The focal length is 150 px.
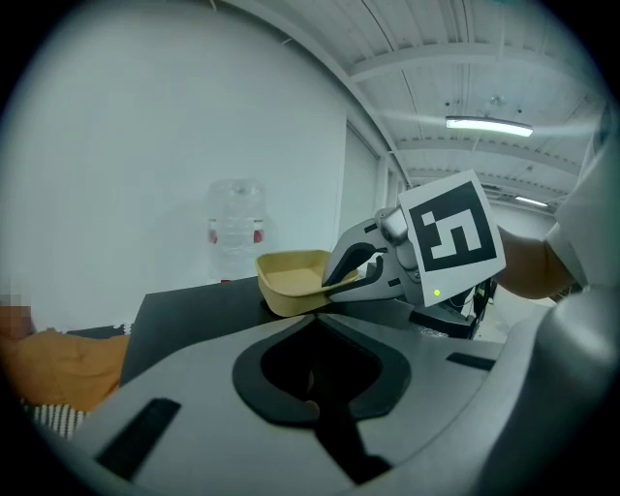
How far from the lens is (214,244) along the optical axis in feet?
1.748

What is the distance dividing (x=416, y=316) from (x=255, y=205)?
0.647 m

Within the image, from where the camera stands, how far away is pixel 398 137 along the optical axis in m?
2.154

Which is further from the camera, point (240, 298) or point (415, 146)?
point (415, 146)

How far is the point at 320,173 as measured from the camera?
4.008 feet

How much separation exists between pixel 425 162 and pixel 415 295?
4.188 meters

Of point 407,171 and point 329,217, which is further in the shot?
point 407,171

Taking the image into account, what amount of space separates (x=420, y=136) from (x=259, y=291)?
11.062 ft

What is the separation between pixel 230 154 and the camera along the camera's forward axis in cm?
65.7

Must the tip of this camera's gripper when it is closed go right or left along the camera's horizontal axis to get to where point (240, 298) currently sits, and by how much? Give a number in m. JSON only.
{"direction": "left", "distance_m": 0.122}

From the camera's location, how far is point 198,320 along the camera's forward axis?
5.79 inches

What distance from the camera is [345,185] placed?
176.6 cm

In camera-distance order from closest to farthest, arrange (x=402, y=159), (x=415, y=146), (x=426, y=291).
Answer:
(x=426, y=291) → (x=415, y=146) → (x=402, y=159)

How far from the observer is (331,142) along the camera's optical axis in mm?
1263

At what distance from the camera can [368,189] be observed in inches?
94.50

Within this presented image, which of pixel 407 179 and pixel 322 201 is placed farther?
pixel 407 179

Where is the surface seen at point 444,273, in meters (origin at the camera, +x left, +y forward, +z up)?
(-0.099, 0.087, -0.021)

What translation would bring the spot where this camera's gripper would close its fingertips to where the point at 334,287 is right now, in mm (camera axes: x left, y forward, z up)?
(-23, 87, -4)

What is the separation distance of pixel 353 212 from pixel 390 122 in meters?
1.708

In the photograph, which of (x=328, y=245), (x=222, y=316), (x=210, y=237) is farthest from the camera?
(x=328, y=245)

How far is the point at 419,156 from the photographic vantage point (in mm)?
2521

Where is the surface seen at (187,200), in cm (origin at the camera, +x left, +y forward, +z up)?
(59.7, 55.9, 21.9)

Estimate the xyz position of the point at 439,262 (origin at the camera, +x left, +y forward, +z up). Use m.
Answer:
(-0.097, 0.091, -0.013)

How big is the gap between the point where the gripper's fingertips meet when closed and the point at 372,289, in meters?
0.082

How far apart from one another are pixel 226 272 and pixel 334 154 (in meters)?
1.415

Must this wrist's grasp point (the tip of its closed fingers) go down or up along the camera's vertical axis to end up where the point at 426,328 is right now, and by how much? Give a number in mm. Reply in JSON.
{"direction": "down", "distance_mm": 66}

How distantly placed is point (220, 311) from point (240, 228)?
0.452m
